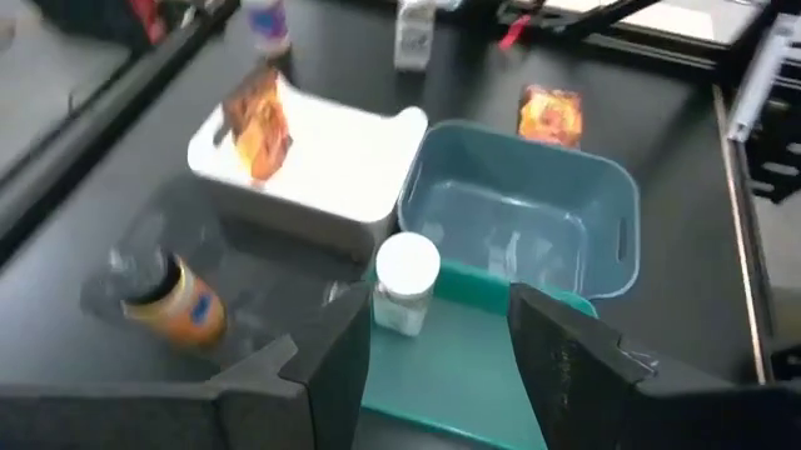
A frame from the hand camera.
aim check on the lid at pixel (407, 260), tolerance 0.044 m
No
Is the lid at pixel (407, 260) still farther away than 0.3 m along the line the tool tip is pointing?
No
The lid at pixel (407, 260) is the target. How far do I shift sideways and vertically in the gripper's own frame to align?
Left 0.008 m and down 0.065 m
